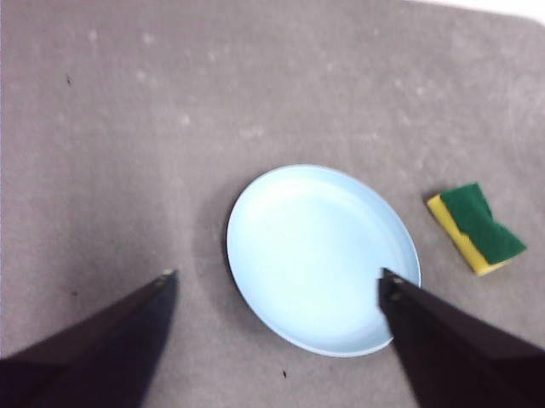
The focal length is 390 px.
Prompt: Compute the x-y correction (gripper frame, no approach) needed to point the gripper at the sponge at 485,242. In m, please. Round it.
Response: Aligning the claw with the sponge at 485,242 in gripper coordinates takes 0.24 metres right and 0.13 metres down.

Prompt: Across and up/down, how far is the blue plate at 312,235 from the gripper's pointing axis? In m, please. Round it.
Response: It's 0.04 metres right and 0.10 metres down in the gripper's frame.

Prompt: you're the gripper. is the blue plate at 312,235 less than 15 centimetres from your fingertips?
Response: No.

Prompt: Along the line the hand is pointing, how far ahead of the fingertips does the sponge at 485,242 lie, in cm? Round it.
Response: About 29 centimetres along the axis.

